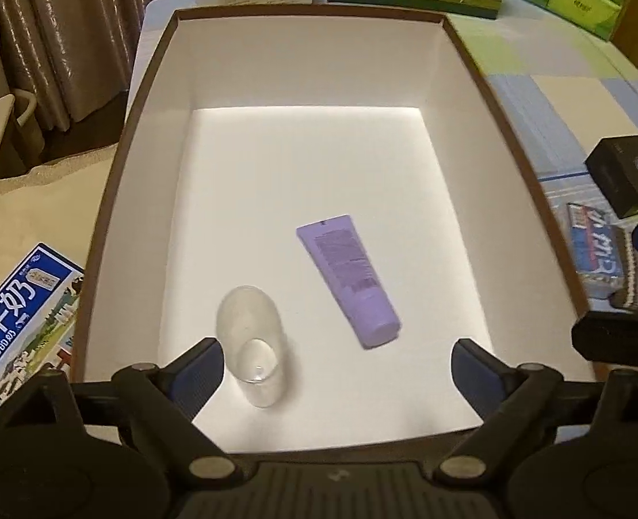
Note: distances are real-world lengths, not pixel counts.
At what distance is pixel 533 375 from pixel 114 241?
8.06 inches

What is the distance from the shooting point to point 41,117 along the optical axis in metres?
1.259

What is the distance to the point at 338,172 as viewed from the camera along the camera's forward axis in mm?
371

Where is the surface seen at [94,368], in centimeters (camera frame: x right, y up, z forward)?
(-10.4, -5.1, 17.5)

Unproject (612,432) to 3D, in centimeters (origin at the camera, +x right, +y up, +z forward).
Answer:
(5.3, -3.2, 6.0)

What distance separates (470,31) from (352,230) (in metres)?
0.408

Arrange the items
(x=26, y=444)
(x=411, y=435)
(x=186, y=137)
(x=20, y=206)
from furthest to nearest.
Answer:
(x=20, y=206) > (x=186, y=137) > (x=411, y=435) > (x=26, y=444)

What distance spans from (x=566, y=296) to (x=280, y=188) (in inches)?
9.56

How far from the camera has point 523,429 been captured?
2.85 inches

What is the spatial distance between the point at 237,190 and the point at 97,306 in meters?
0.191

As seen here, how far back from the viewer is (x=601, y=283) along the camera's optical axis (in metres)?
0.300

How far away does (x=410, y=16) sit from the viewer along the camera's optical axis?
0.330m

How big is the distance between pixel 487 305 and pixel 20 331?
1.710 ft

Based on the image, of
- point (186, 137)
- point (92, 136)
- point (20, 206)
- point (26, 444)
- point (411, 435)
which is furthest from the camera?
point (92, 136)

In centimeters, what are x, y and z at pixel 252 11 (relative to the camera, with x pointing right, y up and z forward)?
(-5.9, 20.8, 31.7)

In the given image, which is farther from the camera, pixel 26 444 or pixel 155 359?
pixel 155 359

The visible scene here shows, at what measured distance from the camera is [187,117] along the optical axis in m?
0.375

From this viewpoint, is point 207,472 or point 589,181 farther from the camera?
point 589,181

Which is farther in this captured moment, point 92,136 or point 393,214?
point 92,136

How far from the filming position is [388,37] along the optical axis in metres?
0.346

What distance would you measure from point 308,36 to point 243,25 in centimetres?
5.8

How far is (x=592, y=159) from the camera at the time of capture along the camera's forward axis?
39.1 cm

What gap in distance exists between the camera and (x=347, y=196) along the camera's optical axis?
359 millimetres
